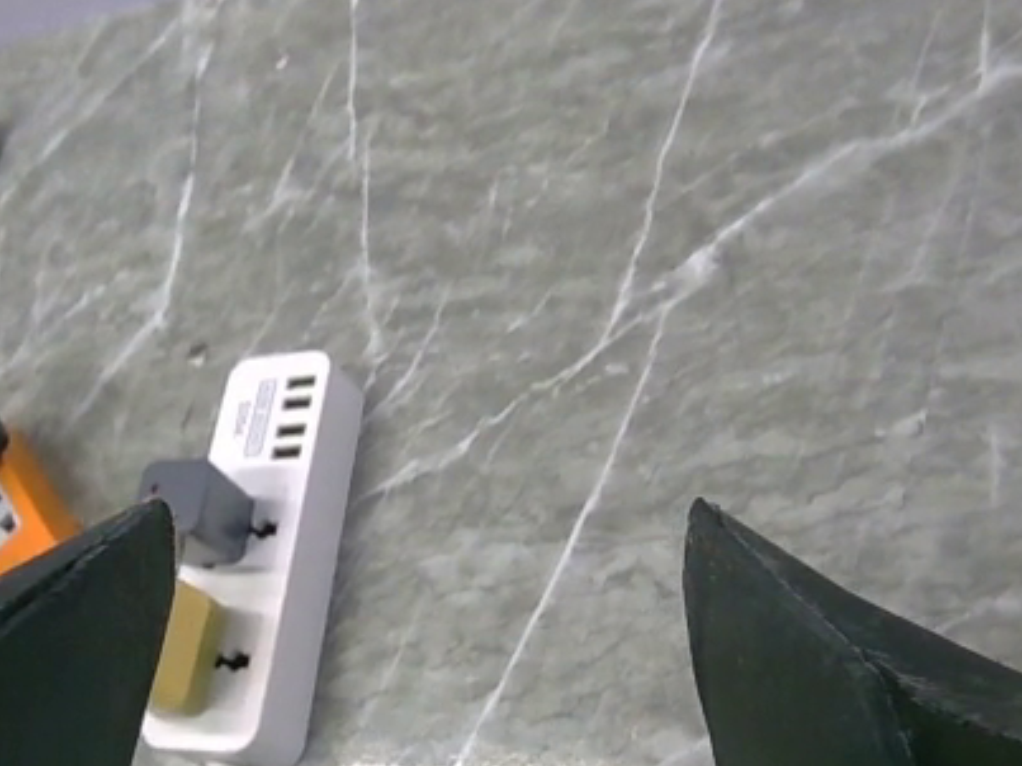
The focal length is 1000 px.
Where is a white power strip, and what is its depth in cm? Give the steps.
Pixel: (290, 412)
Edges: (217, 758), (316, 354)
Apparent size = sqrt((316 - 217)^2 + (758 - 354)^2) = 416 px
Physical size: about 15.7 cm
Depth = focal length * physical size / apparent size = 1000 * 15.7 / 416 = 37.7 cm
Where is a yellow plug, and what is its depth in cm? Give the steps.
Pixel: (194, 635)
Edges: (175, 712), (203, 591)
Apparent size = sqrt((203 - 175)^2 + (712 - 591)^2) = 124 px
Physical size: about 4.1 cm
Depth = focal length * physical size / apparent size = 1000 * 4.1 / 124 = 33.1 cm
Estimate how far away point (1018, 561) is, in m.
0.30
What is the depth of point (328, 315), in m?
0.45
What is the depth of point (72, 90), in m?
0.63
